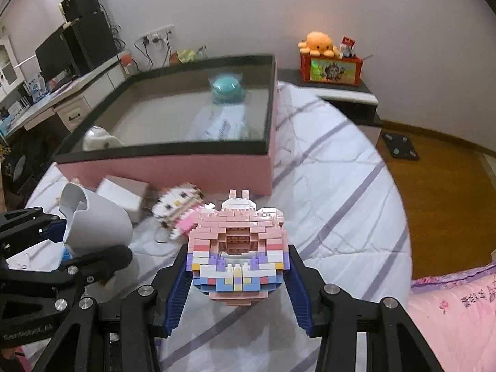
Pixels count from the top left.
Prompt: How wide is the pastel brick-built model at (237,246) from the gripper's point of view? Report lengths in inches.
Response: 1.9 inches

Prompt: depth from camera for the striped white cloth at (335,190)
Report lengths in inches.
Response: 6.9 inches

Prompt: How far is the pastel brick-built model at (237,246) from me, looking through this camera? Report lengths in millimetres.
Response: 104 millimetres

